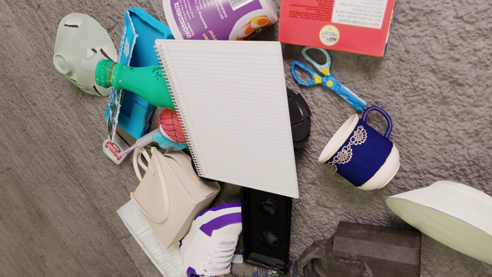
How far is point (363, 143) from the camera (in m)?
0.460
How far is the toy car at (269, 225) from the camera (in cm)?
64.2
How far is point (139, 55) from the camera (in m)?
0.602
